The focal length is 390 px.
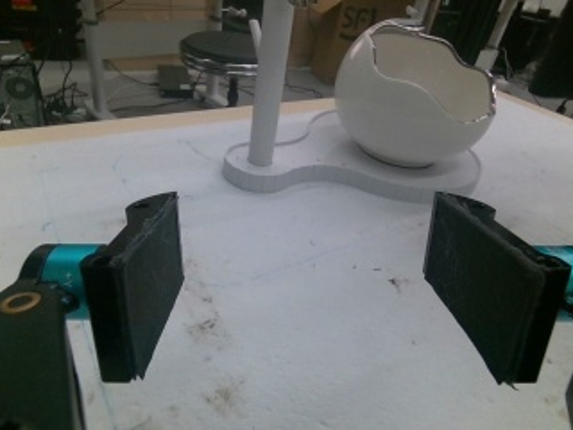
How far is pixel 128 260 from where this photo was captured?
0.236ft

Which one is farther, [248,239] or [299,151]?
[299,151]

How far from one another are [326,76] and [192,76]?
0.92 metres

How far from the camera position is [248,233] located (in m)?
0.26

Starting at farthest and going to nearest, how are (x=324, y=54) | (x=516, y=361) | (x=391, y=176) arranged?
(x=324, y=54), (x=391, y=176), (x=516, y=361)

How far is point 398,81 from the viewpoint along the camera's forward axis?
28.3 cm

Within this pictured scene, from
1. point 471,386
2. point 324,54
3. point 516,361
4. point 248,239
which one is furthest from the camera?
point 324,54

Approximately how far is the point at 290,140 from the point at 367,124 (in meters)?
0.07

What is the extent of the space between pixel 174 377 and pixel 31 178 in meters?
0.20

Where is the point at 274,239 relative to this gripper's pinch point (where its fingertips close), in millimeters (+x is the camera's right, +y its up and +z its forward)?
(-13, -9, 148)

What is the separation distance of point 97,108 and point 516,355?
185.8cm

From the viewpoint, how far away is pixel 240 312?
0.679 ft

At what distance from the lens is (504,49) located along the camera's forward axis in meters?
3.44

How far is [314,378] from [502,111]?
1.808ft

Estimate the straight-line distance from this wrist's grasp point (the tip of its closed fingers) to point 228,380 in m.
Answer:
0.10

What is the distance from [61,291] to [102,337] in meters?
0.01

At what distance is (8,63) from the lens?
127.7cm

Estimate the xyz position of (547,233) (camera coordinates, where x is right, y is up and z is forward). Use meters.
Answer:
(0.211, -0.015, 0.323)

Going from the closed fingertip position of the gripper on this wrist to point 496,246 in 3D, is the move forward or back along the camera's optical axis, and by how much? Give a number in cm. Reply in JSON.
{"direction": "back", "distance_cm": 3.2}

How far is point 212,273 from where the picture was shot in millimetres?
227

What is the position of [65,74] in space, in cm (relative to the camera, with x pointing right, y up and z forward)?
(-121.0, 76.9, 206.3)

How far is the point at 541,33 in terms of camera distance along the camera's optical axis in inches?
137.66

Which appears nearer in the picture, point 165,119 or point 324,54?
point 165,119

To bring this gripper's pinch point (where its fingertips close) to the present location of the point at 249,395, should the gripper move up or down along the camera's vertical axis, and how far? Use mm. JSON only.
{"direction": "down", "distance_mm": 72}

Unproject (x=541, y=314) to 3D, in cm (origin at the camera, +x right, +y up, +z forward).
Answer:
(4.6, -1.8, 7.2)

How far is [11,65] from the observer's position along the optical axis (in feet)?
4.18

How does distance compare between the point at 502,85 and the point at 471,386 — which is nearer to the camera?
the point at 471,386
